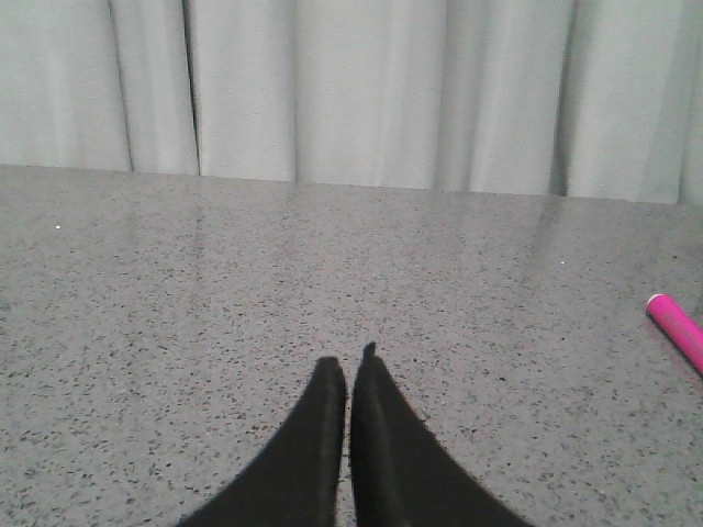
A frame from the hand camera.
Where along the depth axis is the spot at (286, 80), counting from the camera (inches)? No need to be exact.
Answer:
22
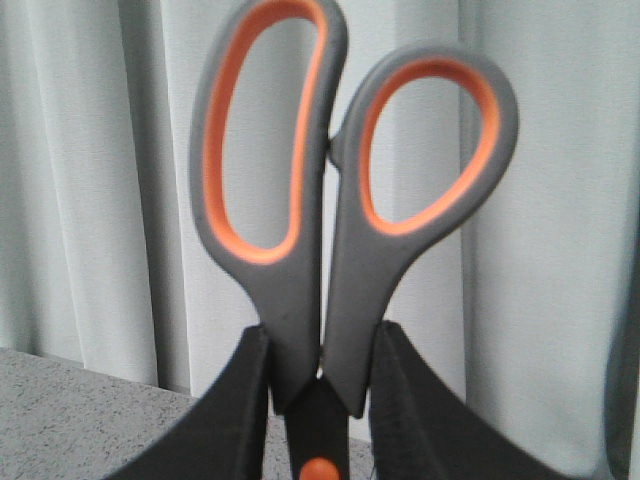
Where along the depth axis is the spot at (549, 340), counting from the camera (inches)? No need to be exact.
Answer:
15
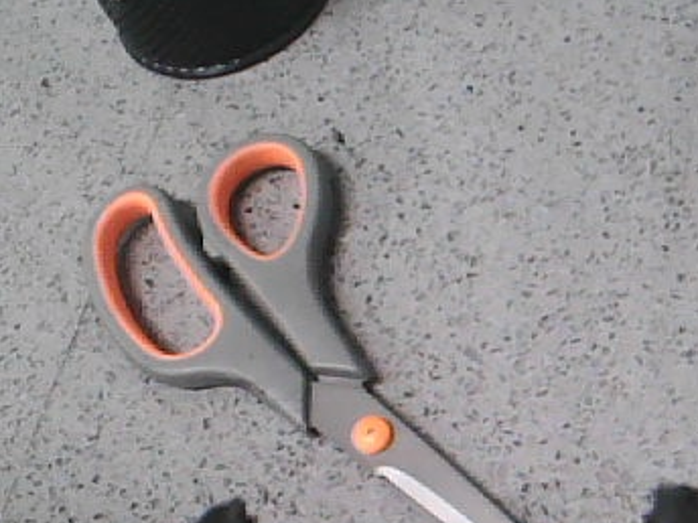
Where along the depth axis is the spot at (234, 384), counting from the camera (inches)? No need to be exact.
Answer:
11
